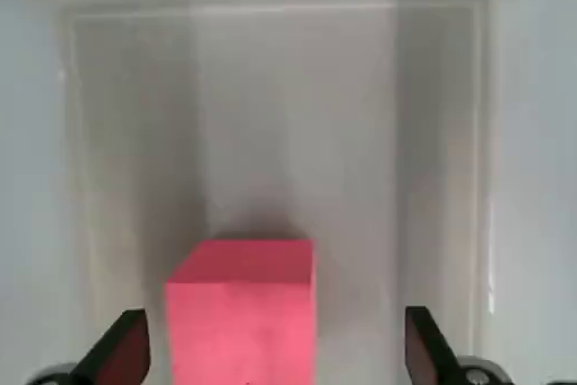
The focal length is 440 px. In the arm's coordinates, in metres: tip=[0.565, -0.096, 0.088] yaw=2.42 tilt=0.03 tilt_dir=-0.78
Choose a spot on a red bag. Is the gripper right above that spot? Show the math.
Red bag: at (243, 324)
Going straight down, the gripper lands at: (284, 294)
Offset right in the image ≈ -0.016 m
Offset up in the image ≈ -0.012 m
Image right, in the arm's axes = (cos(yaw), sin(yaw)) = (cos(2.42), sin(2.42)) = (-0.751, 0.661)
Image up, in the arm's axes = (-sin(yaw), cos(yaw)) = (-0.661, -0.751)
Move = offset right * image right + offset up * image up = -0.016 * (-0.751, 0.661) + (-0.012) * (-0.661, -0.751) = (0.020, -0.002) m
New position = tip + move = (0.565, -0.096) + (0.020, -0.002) = (0.585, -0.098) m
Length of the move = sqrt(0.020^2 + (-0.002)^2) = 0.02010 m
Lined up (within 0.02 m)? 0.02010 >= 0.02, so no
